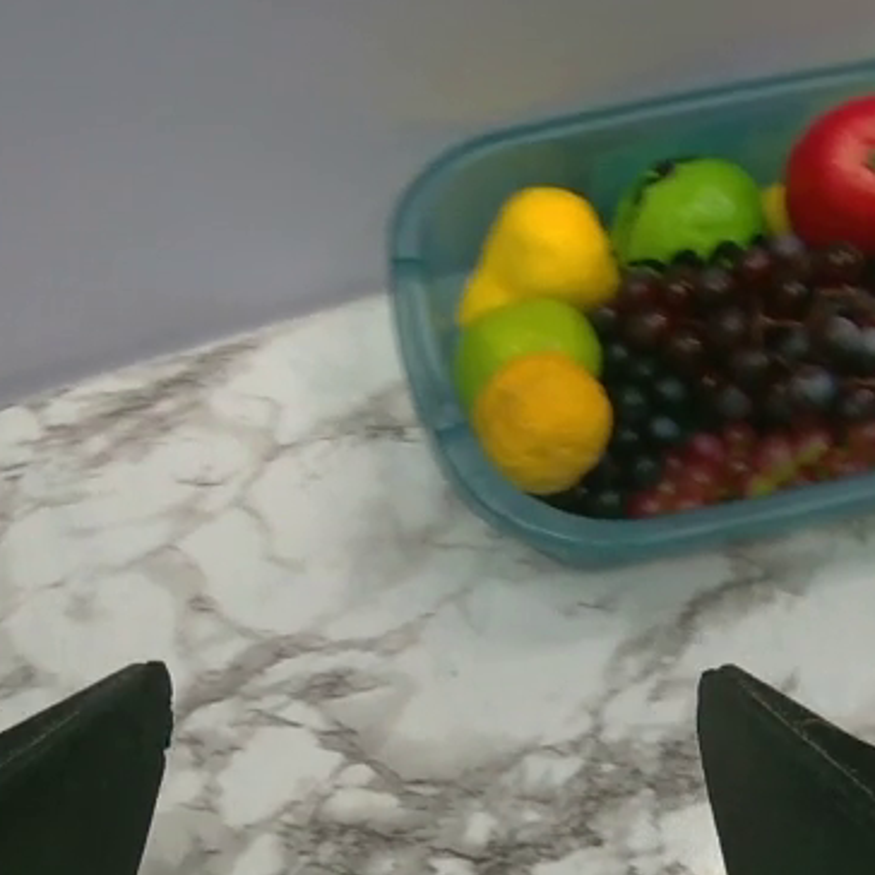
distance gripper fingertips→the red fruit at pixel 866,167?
15.9 inches, roughly.
